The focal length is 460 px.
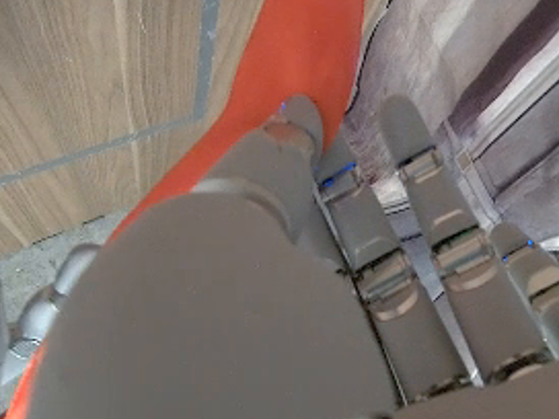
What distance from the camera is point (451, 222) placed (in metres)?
0.117

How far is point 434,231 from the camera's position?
118 millimetres

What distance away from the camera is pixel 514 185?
526mm

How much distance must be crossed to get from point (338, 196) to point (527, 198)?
18.79 inches

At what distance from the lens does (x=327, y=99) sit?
142 mm

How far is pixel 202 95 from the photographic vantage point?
0.638 meters

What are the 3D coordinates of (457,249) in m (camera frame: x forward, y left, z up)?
(0.112, -0.046, -0.009)

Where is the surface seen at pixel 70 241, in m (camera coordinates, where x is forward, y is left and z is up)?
(0.820, 0.325, -0.054)

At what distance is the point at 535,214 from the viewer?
0.511 metres

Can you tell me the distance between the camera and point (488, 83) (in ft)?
1.693

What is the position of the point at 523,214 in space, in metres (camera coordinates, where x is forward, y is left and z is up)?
(0.527, -0.304, -0.004)

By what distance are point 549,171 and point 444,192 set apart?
0.440 m

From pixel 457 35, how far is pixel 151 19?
0.333 metres

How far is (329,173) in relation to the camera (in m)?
0.136

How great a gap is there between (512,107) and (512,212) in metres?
0.122

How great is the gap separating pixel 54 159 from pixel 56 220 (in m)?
0.180

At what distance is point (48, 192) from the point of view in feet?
2.213
